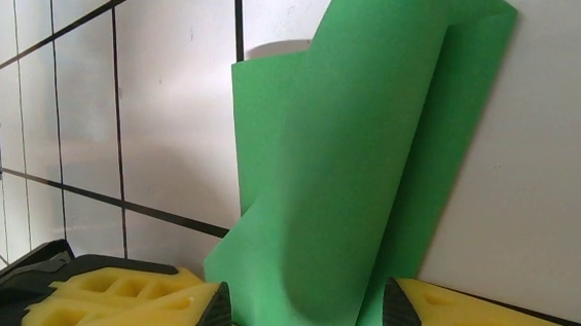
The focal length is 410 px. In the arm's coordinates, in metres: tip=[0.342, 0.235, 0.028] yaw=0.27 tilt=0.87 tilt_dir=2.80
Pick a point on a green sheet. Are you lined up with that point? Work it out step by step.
Green sheet: at (327, 114)
Going straight down, the gripper lands at: (311, 300)
Offset right in the picture ≈ 0.011 m
Offset up in the picture ≈ 0.043 m
Picture right, in the arm's axes = (cos(yaw), sin(yaw)) = (cos(0.27), sin(0.27)) = (0.964, 0.267)
Picture up, in the arm's axes = (-sin(yaw), cos(yaw)) = (-0.267, 0.964)
Move = offset right × picture right + offset up × picture up = 0.011 × (0.964, 0.267) + 0.043 × (-0.267, 0.964) = (-0.001, 0.044) m
Target = tip + move = (0.342, 0.235) + (-0.001, 0.044) = (0.341, 0.279) m
Length of the move = √((-0.001)² + 0.044²) = 0.044 m
Lined up (within 0.02 m)? 0.044 ≥ 0.02, so no
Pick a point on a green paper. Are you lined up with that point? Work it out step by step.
Green paper: at (295, 261)
Going straight down, the gripper lands at: (311, 300)
Offset right in the picture ≈ -0.003 m
Offset up in the picture ≈ 0.009 m
Picture right, in the arm's axes = (cos(yaw), sin(yaw)) = (cos(0.27), sin(0.27)) = (0.964, 0.267)
Picture up, in the arm's axes = (-sin(yaw), cos(yaw)) = (-0.267, 0.964)
Move = offset right × picture right + offset up × picture up = -0.003 × (0.964, 0.267) + 0.009 × (-0.267, 0.964) = (-0.005, 0.008) m
Target = tip + move = (0.342, 0.235) + (-0.005, 0.008) = (0.337, 0.243) m
Length of the move = √((-0.005)² + 0.008²) = 0.009 m
Lined up (within 0.02 m)? 0.009 < 0.02, so yes
